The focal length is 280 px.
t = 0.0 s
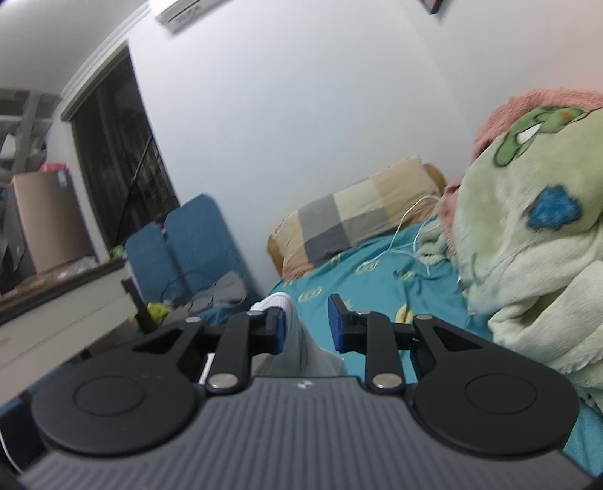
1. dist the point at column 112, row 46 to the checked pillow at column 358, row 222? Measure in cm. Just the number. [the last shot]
213.0
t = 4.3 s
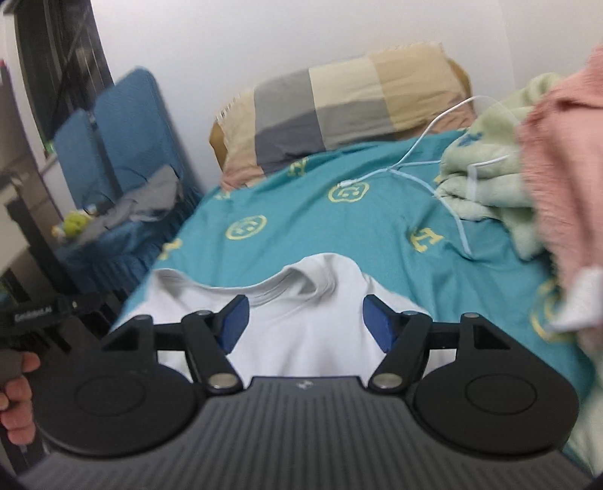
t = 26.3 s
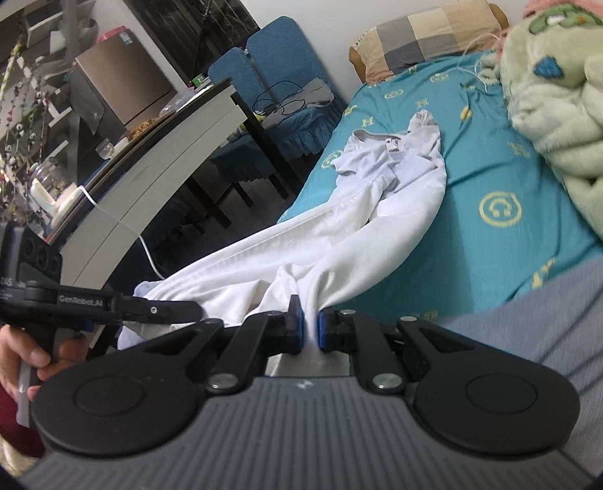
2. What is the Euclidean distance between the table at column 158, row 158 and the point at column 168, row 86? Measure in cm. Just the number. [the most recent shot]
164.8
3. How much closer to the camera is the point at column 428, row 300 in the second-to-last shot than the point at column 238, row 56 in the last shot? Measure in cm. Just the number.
118.8
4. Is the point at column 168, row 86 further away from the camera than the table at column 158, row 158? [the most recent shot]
Yep
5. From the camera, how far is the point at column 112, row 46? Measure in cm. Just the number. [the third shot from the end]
133.6
